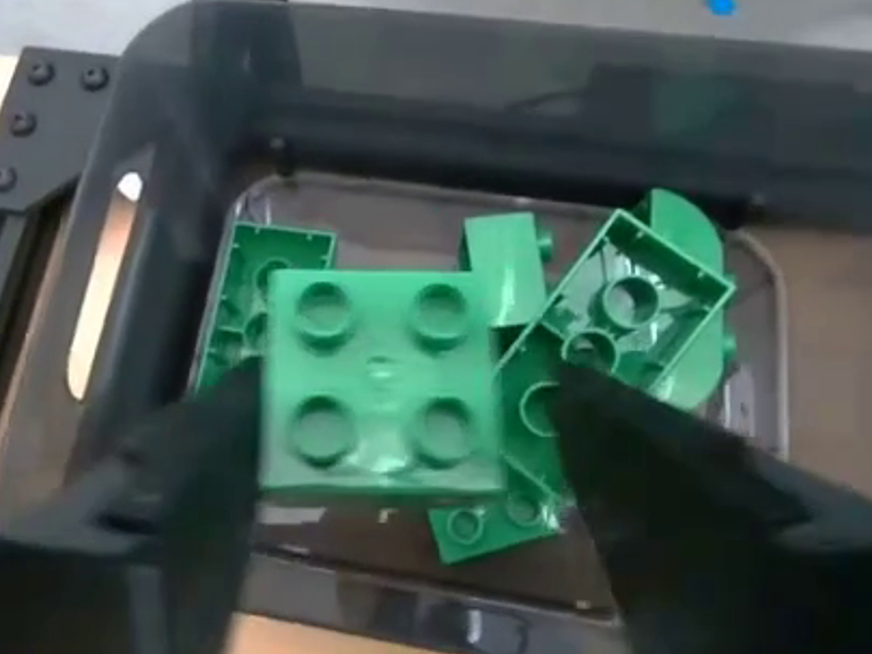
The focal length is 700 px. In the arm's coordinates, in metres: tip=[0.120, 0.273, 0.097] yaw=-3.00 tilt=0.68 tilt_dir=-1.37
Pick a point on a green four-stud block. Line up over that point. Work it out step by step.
Green four-stud block: pixel (369, 392)
Spot straight below the gripper: (404, 409)
Error right in the image ~ -0.006 m
Error up in the image ~ 0.003 m
Image right, in the arm's axes = (cos(yaw), sin(yaw)) = (cos(-3.00), sin(-3.00)) = (-0.990, -0.141)
Image up, in the arm's axes = (-sin(yaw), cos(yaw)) = (0.141, -0.990)
Move = error right * image right + error up * image up = -0.006 * (-0.990, -0.141) + 0.003 * (0.141, -0.990) = (0.006, -0.002) m
Target = tip + move = (0.120, 0.273) + (0.006, -0.002) = (0.126, 0.271) m
Length of the move = sqrt(0.006**2 + (-0.002)**2) = 0.006 m
Lined up already (within 0.02 m)? 0.006 < 0.02, so yes
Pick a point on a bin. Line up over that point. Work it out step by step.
Bin: pixel (509, 145)
Spot straight below the gripper: (404, 409)
Error right in the image ~ 0.035 m
Error up in the image ~ 0.085 m
Image right, in the arm's axes = (cos(yaw), sin(yaw)) = (cos(-3.00), sin(-3.00)) = (-0.990, -0.141)
Image up, in the arm's axes = (-sin(yaw), cos(yaw)) = (0.141, -0.990)
Move = error right * image right + error up * image up = 0.035 * (-0.990, -0.141) + 0.085 * (0.141, -0.990) = (-0.023, -0.089) m
Target = tip + move = (0.120, 0.273) + (-0.023, -0.089) = (0.097, 0.184) m
Length of the move = sqrt((-0.023)**2 + (-0.089)**2) = 0.092 m
Lined up already (within 0.02 m)? 0.092 >= 0.02, so no
